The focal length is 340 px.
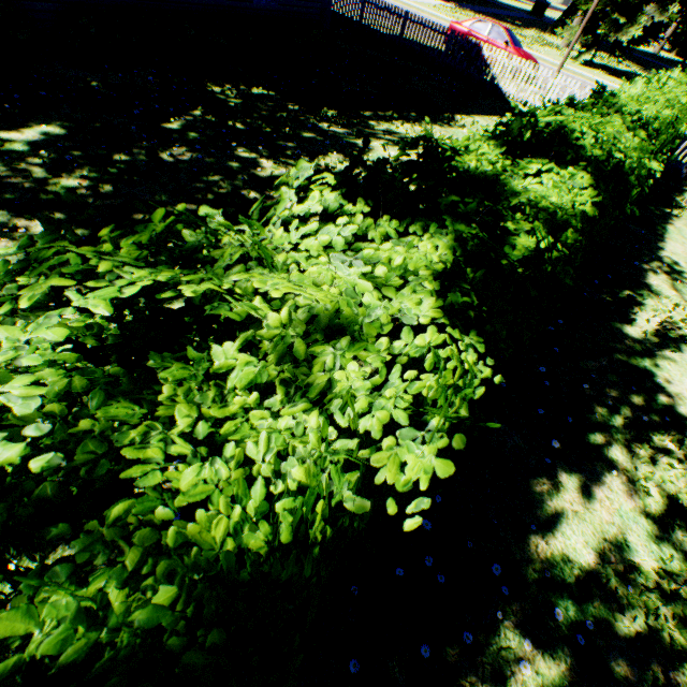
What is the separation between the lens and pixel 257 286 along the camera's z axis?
1.20 metres

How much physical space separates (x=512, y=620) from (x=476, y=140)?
394 centimetres

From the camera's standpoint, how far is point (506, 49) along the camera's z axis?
52.5ft

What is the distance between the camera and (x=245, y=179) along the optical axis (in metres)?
6.15

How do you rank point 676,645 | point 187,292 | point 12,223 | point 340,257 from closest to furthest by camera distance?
point 187,292
point 340,257
point 676,645
point 12,223

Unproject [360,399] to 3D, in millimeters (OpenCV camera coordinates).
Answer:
(61, 206, 1256)

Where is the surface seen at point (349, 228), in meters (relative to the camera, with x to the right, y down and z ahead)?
(0.03, -0.51, 1.51)

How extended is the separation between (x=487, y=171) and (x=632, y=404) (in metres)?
4.04

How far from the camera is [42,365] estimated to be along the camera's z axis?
4.41 feet

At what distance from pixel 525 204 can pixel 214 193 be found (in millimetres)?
4807

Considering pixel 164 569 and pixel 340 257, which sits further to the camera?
pixel 340 257

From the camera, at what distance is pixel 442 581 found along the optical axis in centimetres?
288

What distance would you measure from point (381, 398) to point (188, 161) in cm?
674

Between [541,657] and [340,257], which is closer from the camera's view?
[340,257]

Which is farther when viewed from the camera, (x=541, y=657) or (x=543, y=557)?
(x=543, y=557)

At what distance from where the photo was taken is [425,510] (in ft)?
10.6

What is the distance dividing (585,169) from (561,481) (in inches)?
126

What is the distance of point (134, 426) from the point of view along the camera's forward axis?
1.17 metres

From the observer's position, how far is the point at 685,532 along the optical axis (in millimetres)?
3652

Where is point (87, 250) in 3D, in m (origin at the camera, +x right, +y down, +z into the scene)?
(-0.93, -0.34, 1.25)

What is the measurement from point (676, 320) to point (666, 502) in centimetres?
394

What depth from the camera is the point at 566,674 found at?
8.81ft

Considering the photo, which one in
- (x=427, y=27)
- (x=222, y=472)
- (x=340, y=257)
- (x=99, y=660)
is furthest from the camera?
(x=427, y=27)
